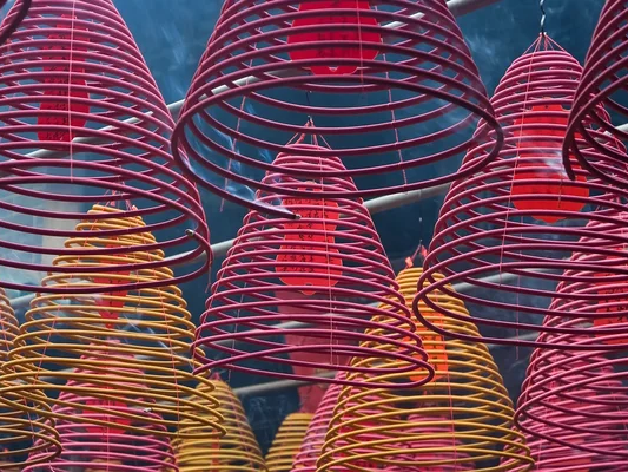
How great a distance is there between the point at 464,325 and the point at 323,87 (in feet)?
5.07

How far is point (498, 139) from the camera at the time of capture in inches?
77.9

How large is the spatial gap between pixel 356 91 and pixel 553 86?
69 cm

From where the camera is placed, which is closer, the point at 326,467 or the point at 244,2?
the point at 244,2

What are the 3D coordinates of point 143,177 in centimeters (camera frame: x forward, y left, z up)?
(217, 36, 12)

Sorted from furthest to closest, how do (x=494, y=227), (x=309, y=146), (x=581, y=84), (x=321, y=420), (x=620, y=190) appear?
(x=494, y=227)
(x=321, y=420)
(x=309, y=146)
(x=620, y=190)
(x=581, y=84)

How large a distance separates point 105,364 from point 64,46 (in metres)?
1.10

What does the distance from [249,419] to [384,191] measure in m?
4.93

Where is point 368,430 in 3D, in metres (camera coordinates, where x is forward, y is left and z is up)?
(3.00, -0.16, -0.56)

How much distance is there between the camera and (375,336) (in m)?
2.64

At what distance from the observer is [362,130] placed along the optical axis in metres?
2.45

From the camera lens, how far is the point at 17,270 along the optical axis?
6.37 metres

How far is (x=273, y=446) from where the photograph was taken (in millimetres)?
6402

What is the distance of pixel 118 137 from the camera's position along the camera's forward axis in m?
2.13

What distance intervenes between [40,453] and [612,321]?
7.62 ft

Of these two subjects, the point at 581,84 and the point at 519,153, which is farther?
the point at 519,153

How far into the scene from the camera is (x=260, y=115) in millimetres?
5530

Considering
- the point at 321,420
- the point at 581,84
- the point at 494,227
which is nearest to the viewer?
the point at 581,84

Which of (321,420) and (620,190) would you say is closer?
(620,190)

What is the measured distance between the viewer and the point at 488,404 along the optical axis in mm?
3306

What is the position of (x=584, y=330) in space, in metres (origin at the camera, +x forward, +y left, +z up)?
(2.46, -0.65, -0.23)

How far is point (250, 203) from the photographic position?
7.69 feet

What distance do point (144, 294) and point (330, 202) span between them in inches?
104
